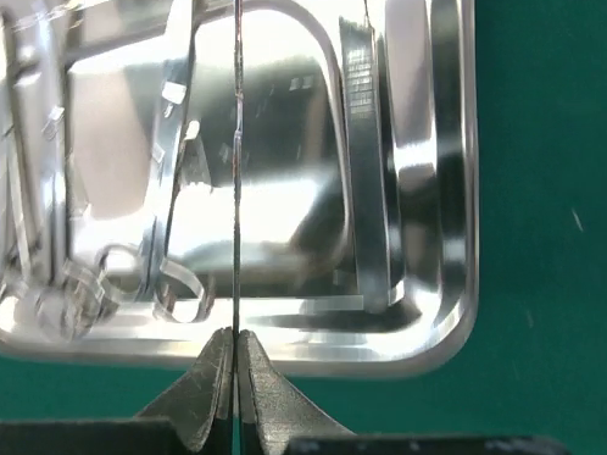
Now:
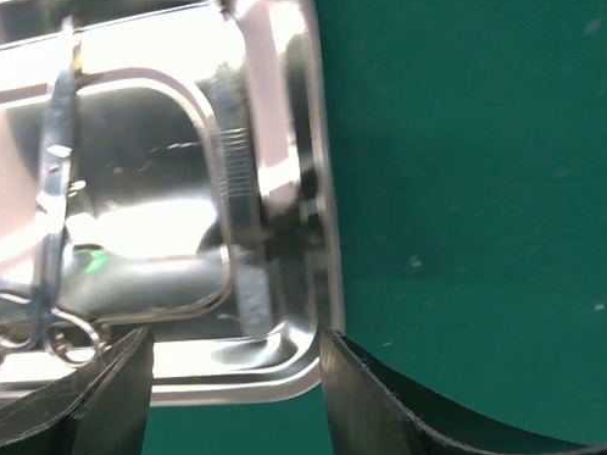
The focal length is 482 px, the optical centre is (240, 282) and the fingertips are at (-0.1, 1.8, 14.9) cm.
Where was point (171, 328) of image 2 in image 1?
[280, 290]
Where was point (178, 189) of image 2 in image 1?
[298, 142]
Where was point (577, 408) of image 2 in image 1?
out of view
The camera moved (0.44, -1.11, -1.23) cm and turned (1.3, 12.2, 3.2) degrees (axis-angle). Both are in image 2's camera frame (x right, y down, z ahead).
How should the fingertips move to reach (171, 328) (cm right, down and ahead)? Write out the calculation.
Same point in image 1: (280, 290)
Lens distortion: small
Corrected for the turn = (280, 290) rotated by (-1.3, -12.2, -3.2) degrees = (178, 302)
Shift in y = 302 - 328 = -26 px
Pixels from centre = 302 - 282 = 20 px
Depth = (focal length * move down - pixels from centre * move ahead) / shift = (482 * (-1.11) - 20 * (-1.23)) / (-26) = (-535.02 - (-24.6)) / (-26) = -510.42 / (-26) = 19.6 cm
Right of the camera = (x - centre x) * depth / focal length = (171 - 240) * 19.6 / 482 = -2.8 cm
Down from the camera = (y - centre y) * depth / focal length = (328 - 282) * 19.6 / 482 = 1.9 cm
From the fingertips = (right, down, depth) - fingertips = (-2.8, 1.9, 19.6) - (-0.1, 1.8, 14.9) = (-2.7, 0.1, 4.7) cm
Would the fingertips close on that exact spot? no
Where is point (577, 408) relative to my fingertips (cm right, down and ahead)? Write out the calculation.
Same point in image 1: out of view, so can't triangulate
Estimated depth ≈ 18.4 cm
Right of the camera ≈ 13.1 cm
Down from the camera ≈ 4.9 cm
From the fingertips = (right, down, depth) - fingertips = (13.1, 4.9, 18.4) - (-0.1, 1.8, 14.9) = (13.2, 3.1, 3.5) cm
Would the fingertips close on that exact spot? no
